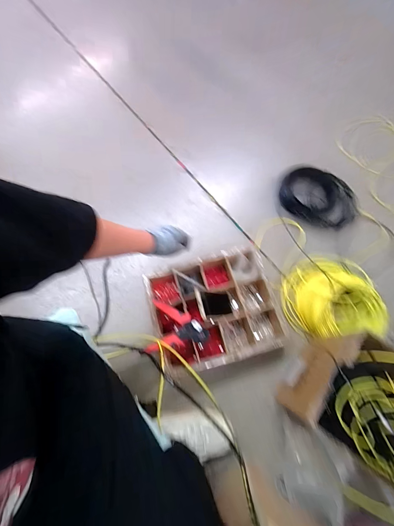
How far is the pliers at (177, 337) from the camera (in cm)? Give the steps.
Edge pixels: (153, 300), (206, 338)
Actual size across the line of sight: about 16.5 cm
Apparent size = sqrt((206 - 153)^2 + (338 - 300)^2) = 65 px
Focal length: about 250 px
Depth = focal length * actual size / apparent size = 250 * 16.5 / 65 = 63.5 cm
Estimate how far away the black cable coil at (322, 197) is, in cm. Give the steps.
Edge pixels: (280, 180), (357, 216)
Actual size across the line of sight: about 28.4 cm
Apparent size = sqrt((357 - 280)^2 + (216 - 180)^2) = 85 px
Depth = focal length * actual size / apparent size = 250 * 28.4 / 85 = 83.5 cm
